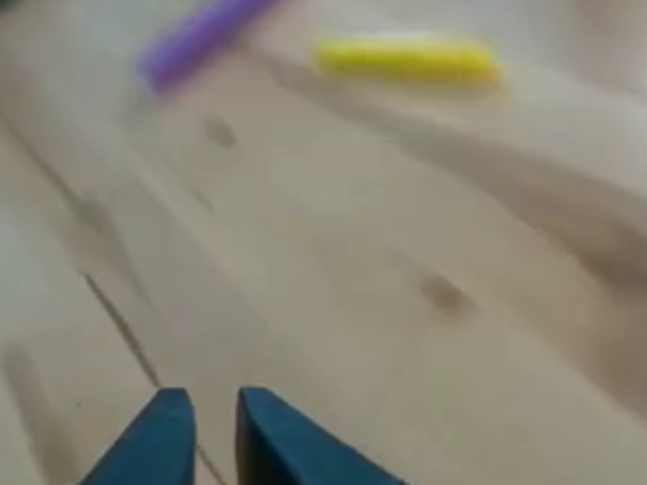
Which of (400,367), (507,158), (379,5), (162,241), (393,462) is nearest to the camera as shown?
(393,462)

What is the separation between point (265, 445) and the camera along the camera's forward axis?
0.284 ft

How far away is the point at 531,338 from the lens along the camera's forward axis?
215 mm

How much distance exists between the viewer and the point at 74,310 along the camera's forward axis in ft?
0.92

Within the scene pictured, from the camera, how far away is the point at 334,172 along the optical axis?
29.2 cm

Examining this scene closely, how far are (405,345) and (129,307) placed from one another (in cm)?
10.2

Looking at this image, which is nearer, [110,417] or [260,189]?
[110,417]

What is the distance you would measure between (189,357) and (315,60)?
0.17 m

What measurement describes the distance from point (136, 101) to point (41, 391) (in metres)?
0.18

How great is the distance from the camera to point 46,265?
1.011ft

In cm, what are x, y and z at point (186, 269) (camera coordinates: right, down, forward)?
(-5.0, 1.0, 27.8)

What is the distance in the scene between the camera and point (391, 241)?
258 millimetres

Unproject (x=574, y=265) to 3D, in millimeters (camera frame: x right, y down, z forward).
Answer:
(66, 7, 229)

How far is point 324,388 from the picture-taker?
221 millimetres

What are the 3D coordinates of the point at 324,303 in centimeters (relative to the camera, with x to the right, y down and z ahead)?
(-0.1, 1.9, 24.6)

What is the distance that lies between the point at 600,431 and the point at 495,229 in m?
0.07

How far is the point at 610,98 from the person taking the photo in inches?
10.91

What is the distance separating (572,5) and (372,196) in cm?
11.5

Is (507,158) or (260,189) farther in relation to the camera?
(260,189)

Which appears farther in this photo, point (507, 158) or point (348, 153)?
point (348, 153)

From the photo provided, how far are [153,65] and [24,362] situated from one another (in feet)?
0.57

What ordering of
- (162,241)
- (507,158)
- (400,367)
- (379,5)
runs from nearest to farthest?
(400,367), (507,158), (162,241), (379,5)

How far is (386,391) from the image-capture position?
0.703 feet
